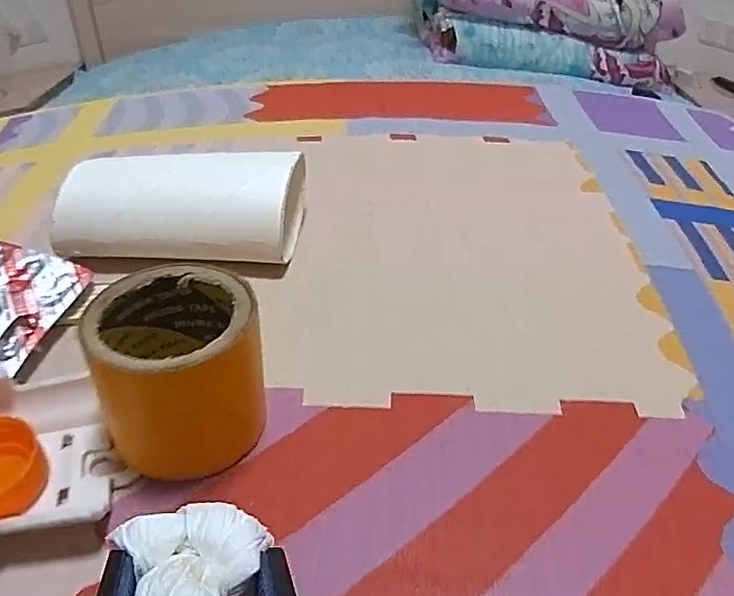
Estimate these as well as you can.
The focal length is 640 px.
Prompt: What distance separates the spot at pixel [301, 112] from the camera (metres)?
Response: Close to 0.374 m.

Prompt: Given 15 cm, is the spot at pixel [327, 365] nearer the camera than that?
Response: No

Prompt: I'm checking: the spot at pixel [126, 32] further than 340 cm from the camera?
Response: No

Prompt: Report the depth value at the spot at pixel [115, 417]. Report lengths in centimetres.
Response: That's 15.4 cm.

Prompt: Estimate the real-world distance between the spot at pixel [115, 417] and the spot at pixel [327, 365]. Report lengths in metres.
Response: Just about 0.072 m.

